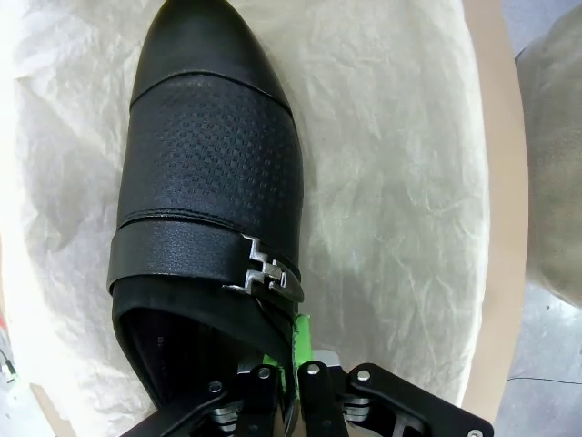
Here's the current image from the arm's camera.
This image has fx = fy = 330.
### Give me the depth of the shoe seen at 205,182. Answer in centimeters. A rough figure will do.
10

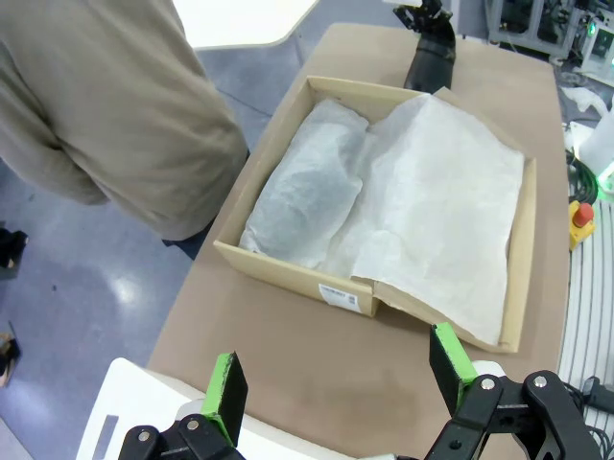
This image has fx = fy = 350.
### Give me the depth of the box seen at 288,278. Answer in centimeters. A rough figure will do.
45

